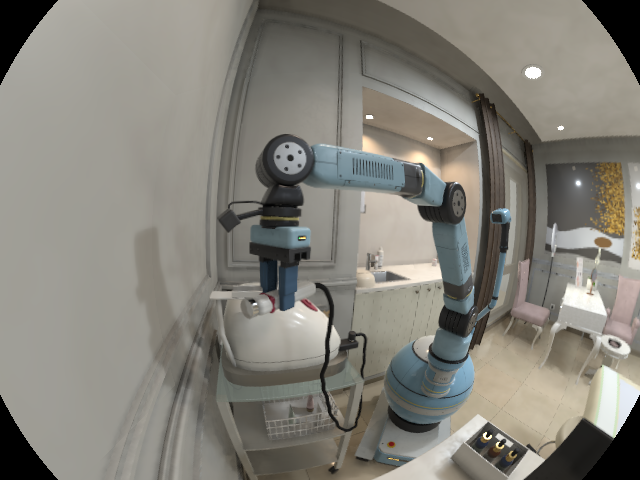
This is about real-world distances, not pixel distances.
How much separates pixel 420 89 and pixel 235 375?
2.152 metres

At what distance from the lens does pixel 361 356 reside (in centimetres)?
141.1

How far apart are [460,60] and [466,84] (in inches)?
16.65

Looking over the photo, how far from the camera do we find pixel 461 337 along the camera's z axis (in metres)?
0.643

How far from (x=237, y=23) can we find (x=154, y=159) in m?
0.869

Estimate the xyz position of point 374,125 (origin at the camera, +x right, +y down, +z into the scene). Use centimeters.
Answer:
(52.5, -110.2, 181.5)

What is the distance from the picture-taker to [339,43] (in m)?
1.082

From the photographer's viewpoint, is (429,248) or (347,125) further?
(429,248)

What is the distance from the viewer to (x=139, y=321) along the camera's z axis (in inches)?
8.84

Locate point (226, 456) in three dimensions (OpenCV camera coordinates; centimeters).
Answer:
(-36.2, 83.8, 46.3)

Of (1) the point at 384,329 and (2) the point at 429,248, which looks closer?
(1) the point at 384,329

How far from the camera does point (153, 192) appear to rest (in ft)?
0.945

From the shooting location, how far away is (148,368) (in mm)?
216

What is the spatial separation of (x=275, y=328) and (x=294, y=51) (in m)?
1.542

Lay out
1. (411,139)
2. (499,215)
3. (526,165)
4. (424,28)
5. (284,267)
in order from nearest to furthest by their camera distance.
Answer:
(284,267) < (499,215) < (424,28) < (411,139) < (526,165)

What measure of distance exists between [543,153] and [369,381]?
4.190m

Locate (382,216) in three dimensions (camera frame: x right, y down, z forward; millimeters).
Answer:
(592, -223, 1964)

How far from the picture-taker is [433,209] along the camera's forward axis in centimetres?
49.6

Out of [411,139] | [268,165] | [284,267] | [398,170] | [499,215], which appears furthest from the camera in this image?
[411,139]

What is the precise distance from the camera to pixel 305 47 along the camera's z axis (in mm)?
1021

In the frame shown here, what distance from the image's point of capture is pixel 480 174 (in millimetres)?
1676

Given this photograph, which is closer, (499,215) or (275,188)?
(275,188)

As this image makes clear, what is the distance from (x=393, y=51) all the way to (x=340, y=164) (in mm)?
1809
